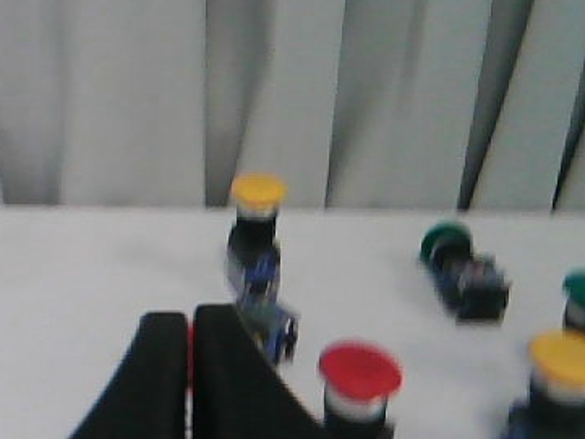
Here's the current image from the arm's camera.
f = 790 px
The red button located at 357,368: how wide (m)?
0.036 m
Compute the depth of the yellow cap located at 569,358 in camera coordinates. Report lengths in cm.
Roughly 37.5 cm from the viewpoint.
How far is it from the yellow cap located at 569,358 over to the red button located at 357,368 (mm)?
That's roughly 103 mm.
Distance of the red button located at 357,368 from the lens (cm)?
35.9 cm.
